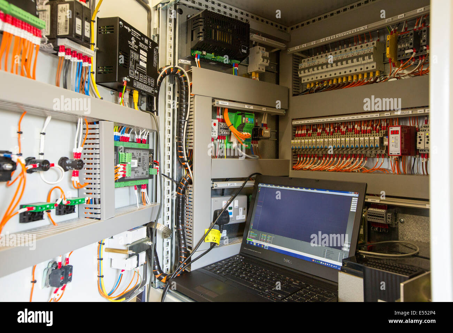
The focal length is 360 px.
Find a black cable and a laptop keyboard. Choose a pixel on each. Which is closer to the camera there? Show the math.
Black cable: pixel (185, 165), depth ≈ 93.4 cm
Laptop keyboard: pixel (268, 281), depth ≈ 80.9 cm
Depths: 80.9 < 93.4
Closer: laptop keyboard
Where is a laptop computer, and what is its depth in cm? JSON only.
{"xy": [285, 245], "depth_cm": 90.4}
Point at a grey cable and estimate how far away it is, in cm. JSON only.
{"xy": [392, 255], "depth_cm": 75.8}
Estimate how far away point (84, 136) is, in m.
0.721
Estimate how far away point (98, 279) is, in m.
0.785
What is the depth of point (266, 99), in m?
1.094
